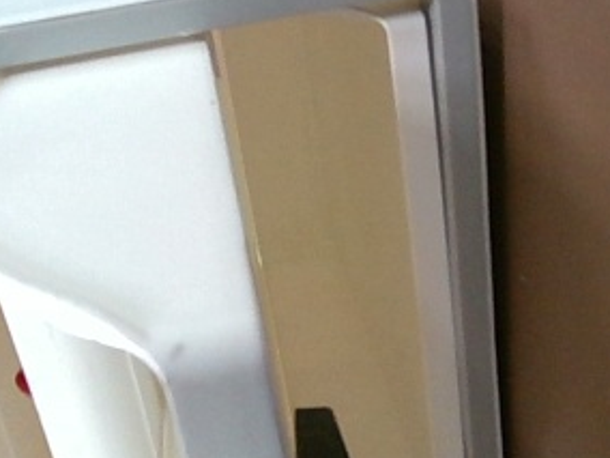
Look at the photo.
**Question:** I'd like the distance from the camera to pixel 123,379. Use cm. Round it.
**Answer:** 28 centimetres

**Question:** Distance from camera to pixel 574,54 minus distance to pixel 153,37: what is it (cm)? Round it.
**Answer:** -3 centimetres

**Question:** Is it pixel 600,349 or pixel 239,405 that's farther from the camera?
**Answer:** pixel 600,349

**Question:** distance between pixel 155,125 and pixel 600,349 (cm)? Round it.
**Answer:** 13 centimetres

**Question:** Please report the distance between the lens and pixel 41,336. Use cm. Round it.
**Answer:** 27 centimetres

